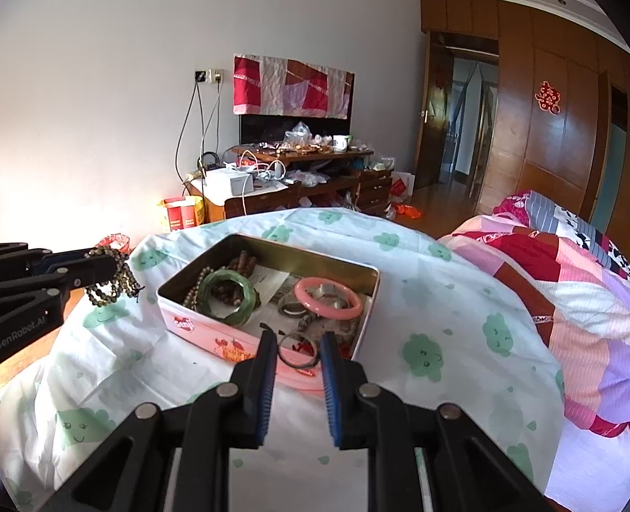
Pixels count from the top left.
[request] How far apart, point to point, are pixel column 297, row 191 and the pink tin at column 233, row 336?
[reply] It's about 1324 millimetres.
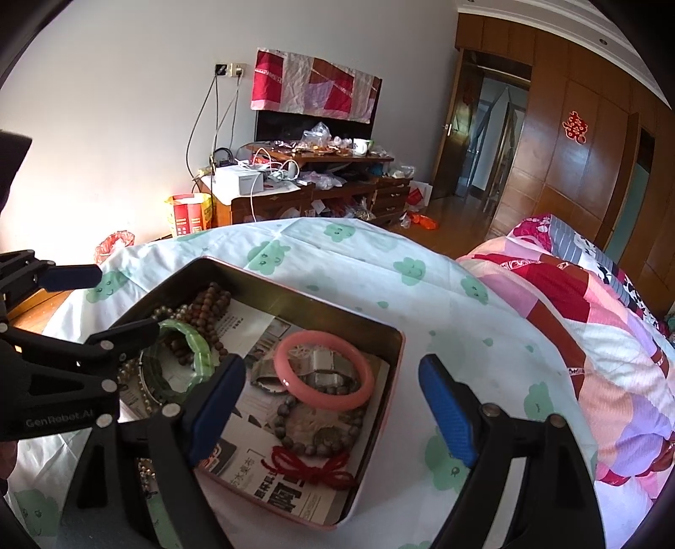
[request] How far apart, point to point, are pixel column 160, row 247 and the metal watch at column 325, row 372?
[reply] It's about 277 millimetres.
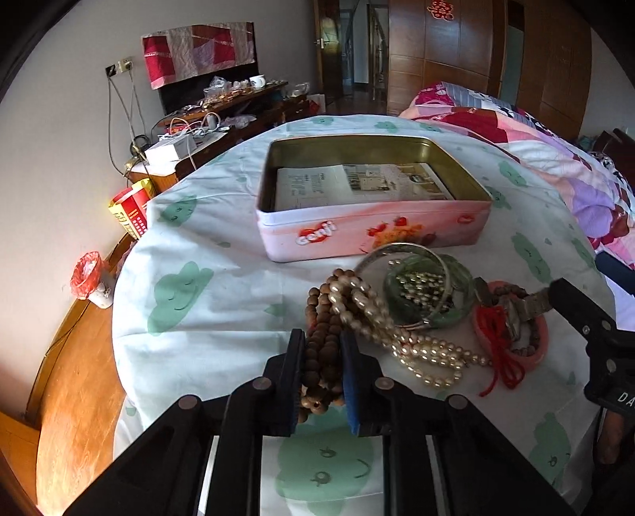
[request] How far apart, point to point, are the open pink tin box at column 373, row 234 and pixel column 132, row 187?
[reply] It's about 1352 millimetres.
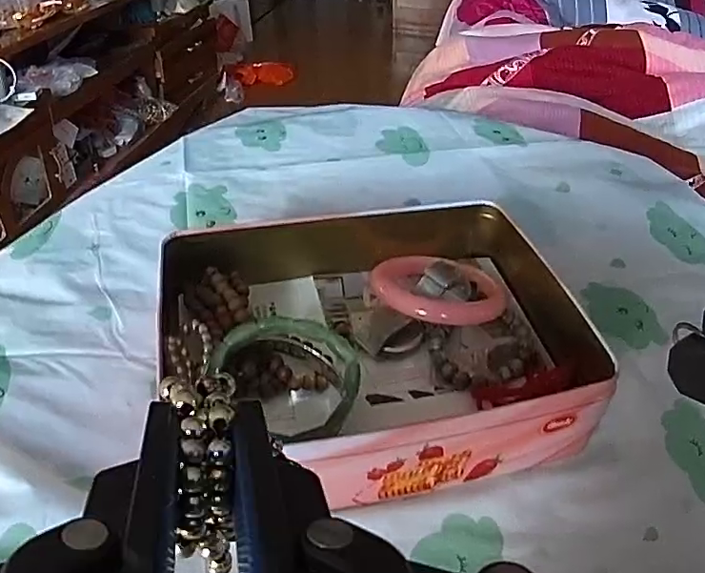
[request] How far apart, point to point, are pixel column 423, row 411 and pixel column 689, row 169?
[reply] It's about 518 millimetres.
